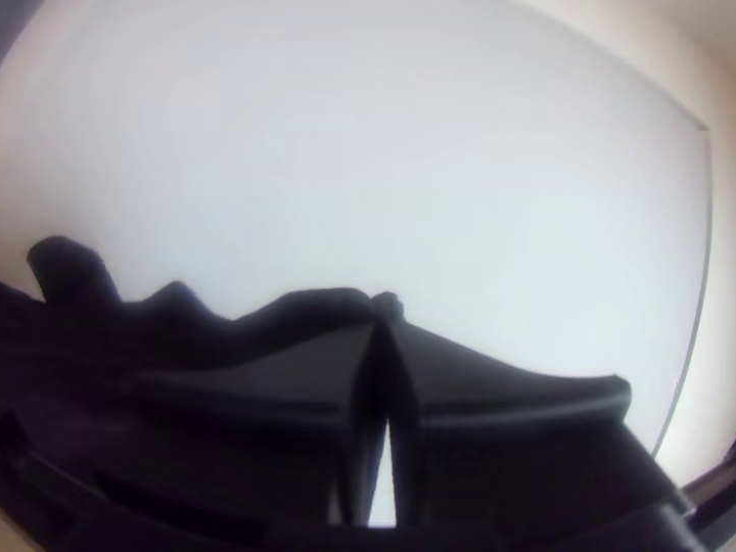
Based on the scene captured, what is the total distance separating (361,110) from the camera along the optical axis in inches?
20.92

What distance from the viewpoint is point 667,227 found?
54.3 cm

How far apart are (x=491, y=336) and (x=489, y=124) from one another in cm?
35.7

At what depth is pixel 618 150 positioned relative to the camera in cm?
54.3

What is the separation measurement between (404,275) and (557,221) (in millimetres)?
284

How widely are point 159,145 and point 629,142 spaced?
0.925 meters

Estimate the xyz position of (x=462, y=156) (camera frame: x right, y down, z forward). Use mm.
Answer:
(154, -192, 533)

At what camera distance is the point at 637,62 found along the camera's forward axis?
0.552 meters

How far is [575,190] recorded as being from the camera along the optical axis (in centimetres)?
53.8

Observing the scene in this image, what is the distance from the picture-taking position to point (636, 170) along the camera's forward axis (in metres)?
0.543

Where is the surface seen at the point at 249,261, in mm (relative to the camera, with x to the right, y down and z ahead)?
(-180, -20, 516)

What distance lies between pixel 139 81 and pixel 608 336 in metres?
1.041

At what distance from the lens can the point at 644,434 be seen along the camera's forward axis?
52.8cm

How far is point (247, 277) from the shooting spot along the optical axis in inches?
20.28
